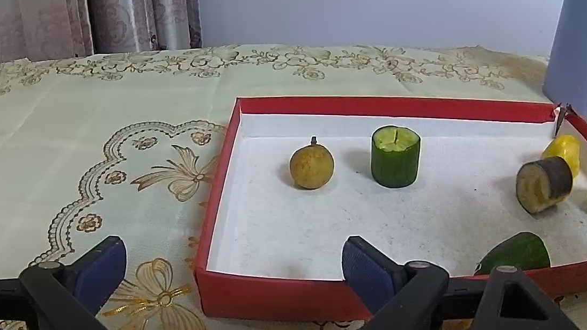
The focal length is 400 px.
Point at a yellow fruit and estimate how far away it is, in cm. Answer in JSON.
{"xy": [311, 165], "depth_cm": 25.8}
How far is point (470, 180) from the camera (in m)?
0.26
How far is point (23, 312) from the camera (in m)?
0.09
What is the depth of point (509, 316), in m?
0.07
